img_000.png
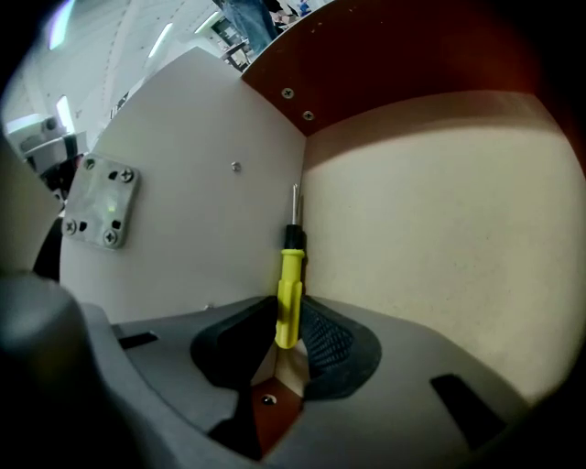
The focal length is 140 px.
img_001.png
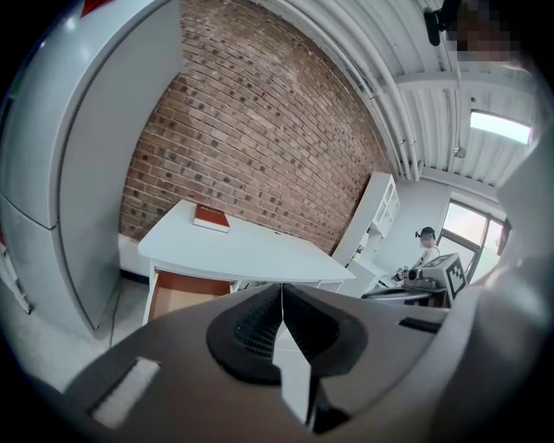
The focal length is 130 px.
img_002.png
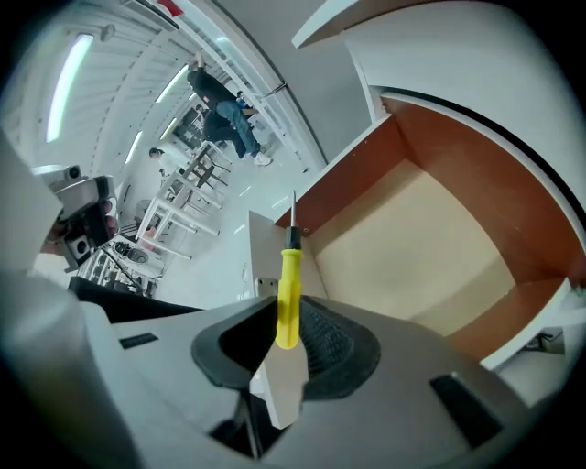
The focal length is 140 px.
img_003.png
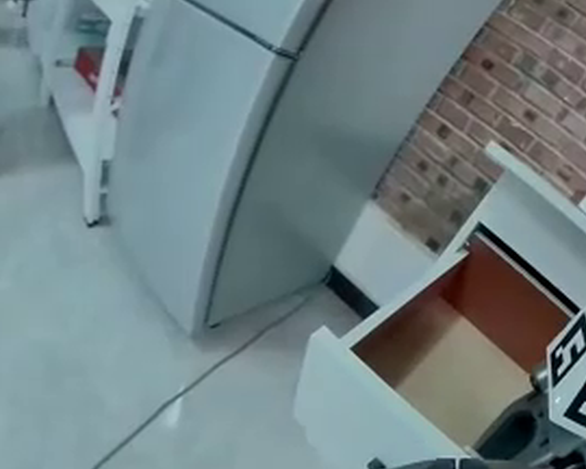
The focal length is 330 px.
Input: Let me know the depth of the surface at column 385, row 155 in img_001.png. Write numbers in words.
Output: one hundred seventy-three centimetres
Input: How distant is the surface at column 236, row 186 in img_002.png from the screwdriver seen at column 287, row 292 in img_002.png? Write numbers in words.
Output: two hundred fifteen centimetres
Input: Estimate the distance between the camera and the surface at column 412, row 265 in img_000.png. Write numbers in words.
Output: seven centimetres
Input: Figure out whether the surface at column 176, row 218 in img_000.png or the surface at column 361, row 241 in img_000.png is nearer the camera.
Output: the surface at column 176, row 218 in img_000.png
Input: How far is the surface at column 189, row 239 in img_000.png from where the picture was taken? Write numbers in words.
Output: seven centimetres
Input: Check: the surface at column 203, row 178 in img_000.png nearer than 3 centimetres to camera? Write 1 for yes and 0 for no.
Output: 0
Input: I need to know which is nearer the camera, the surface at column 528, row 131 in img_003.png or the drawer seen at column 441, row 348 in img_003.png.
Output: the drawer seen at column 441, row 348 in img_003.png
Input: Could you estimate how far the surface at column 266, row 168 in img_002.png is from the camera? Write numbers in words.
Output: one hundred seventy-two centimetres
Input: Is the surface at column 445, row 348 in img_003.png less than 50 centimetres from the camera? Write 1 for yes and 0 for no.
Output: 1
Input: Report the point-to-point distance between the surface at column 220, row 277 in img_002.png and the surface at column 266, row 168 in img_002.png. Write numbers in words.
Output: one hundred forty-one centimetres
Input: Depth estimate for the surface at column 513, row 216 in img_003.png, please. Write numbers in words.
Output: thirty-four centimetres
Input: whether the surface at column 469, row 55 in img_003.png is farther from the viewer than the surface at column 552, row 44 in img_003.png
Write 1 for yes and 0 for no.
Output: 1
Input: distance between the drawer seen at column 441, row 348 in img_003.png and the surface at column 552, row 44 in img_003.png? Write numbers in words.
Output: eighty-nine centimetres
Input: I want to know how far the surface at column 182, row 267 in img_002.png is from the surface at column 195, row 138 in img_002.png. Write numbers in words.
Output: four hundred fifty-three centimetres
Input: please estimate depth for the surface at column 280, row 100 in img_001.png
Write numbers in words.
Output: seventy-nine centimetres
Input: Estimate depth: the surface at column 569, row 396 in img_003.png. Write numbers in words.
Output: thirteen centimetres
